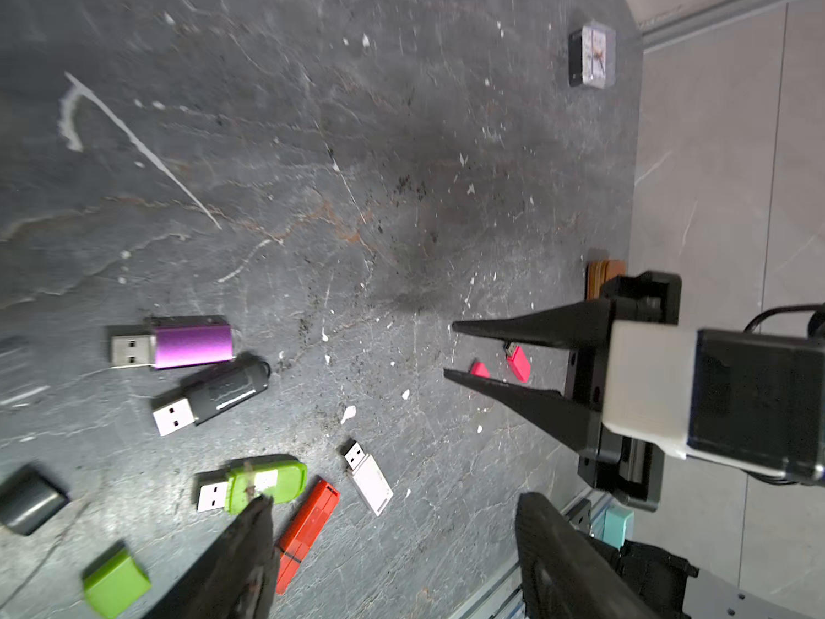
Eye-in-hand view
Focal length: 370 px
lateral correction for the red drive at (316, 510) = Left.
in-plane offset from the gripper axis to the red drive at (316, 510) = Left 4.6 cm / down 10.4 cm.
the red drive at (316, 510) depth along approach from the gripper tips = 7.9 cm.
